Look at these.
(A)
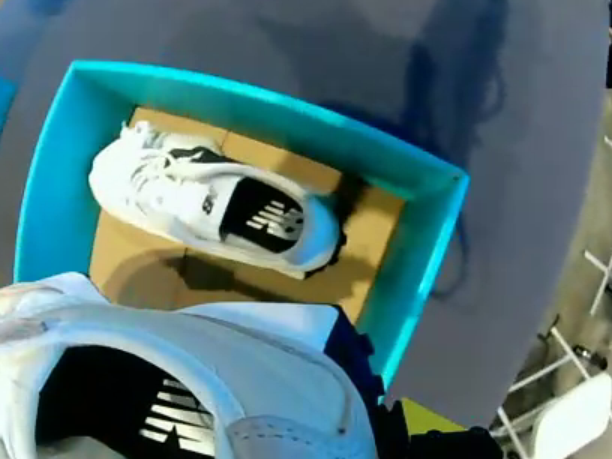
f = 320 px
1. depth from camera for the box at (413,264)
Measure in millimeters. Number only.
225
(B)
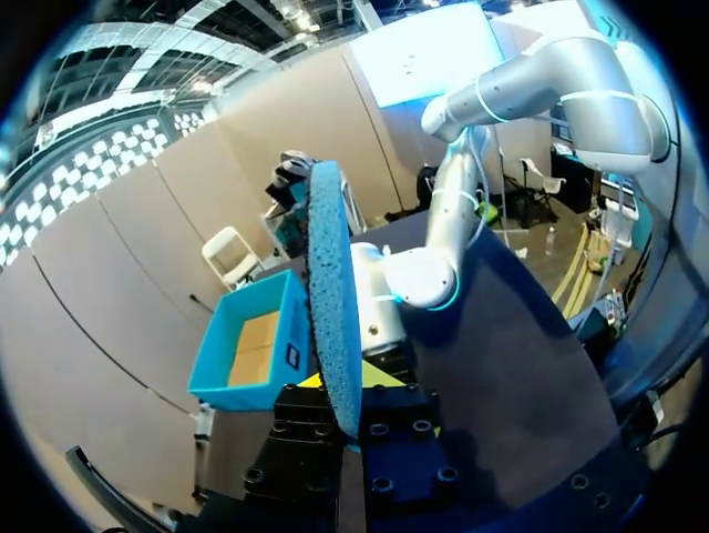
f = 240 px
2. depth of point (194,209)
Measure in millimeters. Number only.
1891
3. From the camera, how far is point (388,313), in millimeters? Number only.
370
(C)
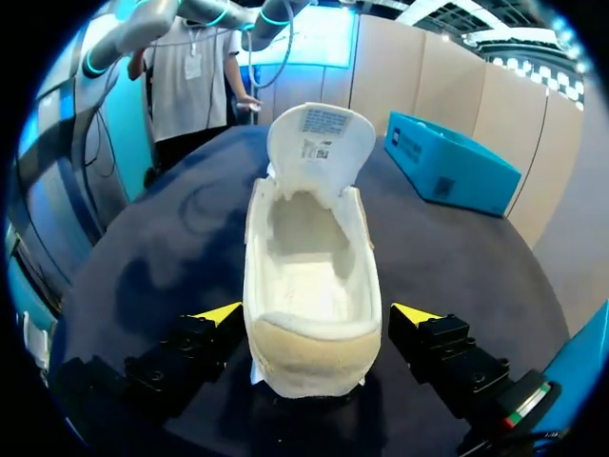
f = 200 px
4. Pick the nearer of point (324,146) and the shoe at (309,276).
point (324,146)
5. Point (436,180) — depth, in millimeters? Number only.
347
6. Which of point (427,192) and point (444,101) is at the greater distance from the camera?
point (444,101)
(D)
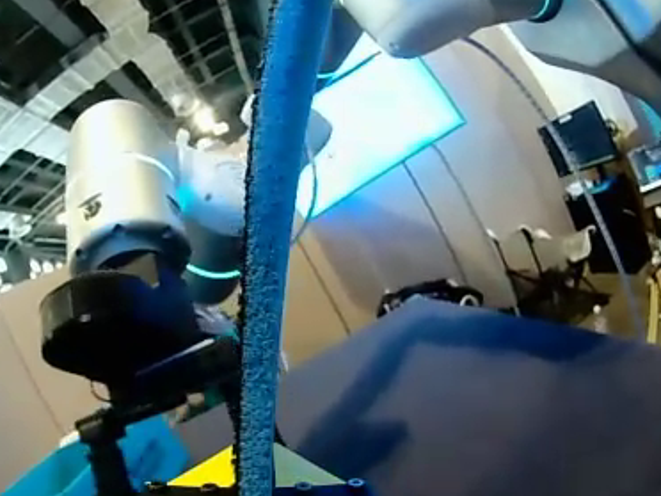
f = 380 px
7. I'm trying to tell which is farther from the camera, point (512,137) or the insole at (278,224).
point (512,137)
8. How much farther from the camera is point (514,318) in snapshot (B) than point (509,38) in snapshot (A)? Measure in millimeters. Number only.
125
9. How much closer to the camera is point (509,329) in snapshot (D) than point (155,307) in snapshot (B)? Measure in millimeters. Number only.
815
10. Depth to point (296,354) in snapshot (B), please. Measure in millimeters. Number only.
534
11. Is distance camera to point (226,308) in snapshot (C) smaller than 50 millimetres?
No
